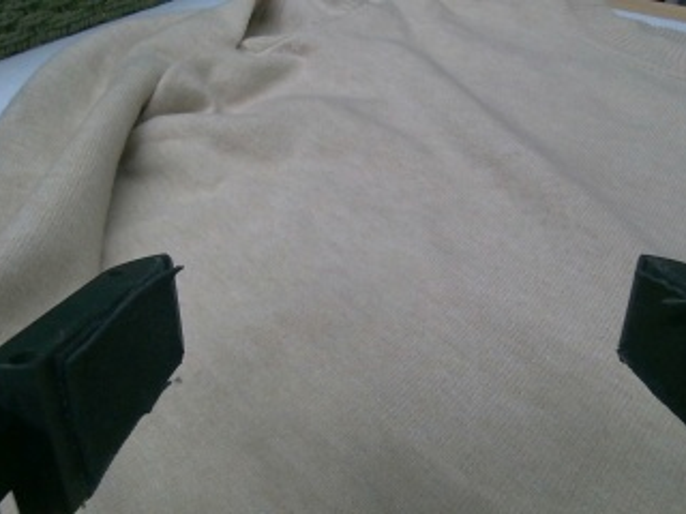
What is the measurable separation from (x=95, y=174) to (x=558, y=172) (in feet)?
0.695

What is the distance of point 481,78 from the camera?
293 mm

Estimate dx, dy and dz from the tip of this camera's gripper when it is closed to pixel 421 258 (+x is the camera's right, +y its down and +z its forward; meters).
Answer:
(0.018, -0.006, 0.074)

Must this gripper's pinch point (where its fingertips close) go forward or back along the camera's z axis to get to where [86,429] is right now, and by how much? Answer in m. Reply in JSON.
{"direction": "back", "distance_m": 0.046}

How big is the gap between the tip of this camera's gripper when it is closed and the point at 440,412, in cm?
5.3

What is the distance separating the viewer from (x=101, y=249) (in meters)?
0.204

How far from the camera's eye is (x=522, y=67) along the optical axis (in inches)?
11.84

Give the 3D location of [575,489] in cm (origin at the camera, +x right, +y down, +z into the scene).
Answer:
(6.3, 6.3, 12.3)

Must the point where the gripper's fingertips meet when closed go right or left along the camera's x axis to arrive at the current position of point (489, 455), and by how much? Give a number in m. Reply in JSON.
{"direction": "right", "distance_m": 0.029}

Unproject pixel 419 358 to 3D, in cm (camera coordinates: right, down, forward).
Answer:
(2.6, 3.4, 15.5)

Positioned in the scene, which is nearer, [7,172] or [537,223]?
[537,223]

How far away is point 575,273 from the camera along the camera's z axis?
17.4cm

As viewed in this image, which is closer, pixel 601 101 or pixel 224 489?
pixel 224 489

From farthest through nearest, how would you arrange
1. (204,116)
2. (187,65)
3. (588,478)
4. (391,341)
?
(187,65), (204,116), (391,341), (588,478)

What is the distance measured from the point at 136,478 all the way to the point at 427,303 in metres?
0.108

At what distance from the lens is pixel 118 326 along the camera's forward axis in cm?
7.3

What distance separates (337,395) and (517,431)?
0.182ft

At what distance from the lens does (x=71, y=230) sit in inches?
7.62

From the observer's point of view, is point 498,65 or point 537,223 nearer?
point 537,223

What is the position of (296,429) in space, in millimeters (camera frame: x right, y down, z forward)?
(-14, 52, 142)

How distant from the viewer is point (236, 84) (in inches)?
11.80

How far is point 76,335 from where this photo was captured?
0.066 m

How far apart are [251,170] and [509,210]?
0.125 meters

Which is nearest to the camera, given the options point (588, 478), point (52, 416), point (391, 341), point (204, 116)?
point (52, 416)

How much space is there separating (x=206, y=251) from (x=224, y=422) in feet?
0.252

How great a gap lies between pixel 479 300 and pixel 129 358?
125 millimetres

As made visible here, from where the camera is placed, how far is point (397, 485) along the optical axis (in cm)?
12.8
